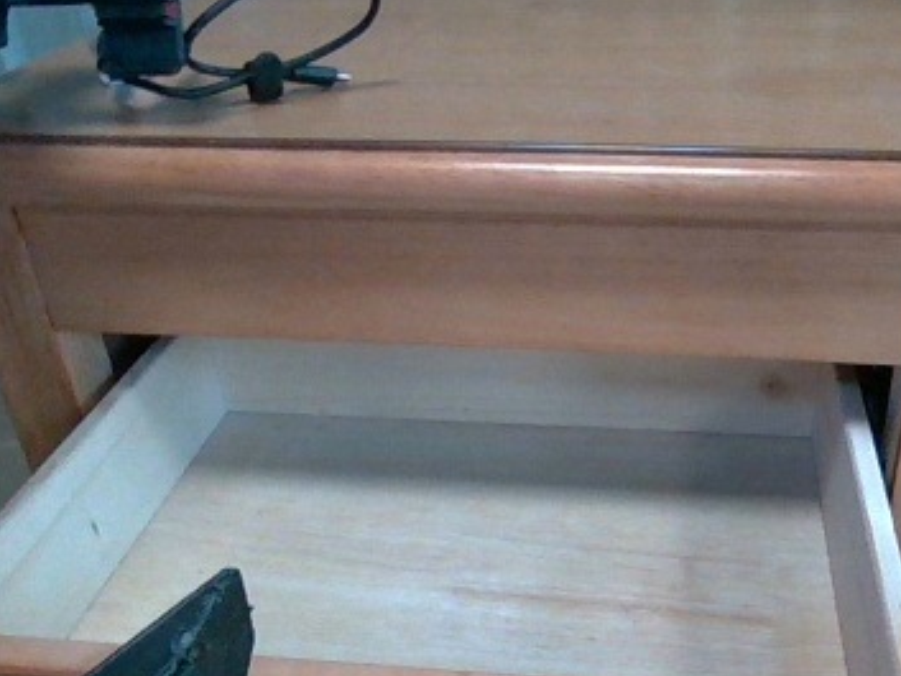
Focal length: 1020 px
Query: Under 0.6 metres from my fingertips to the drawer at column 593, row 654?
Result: Yes
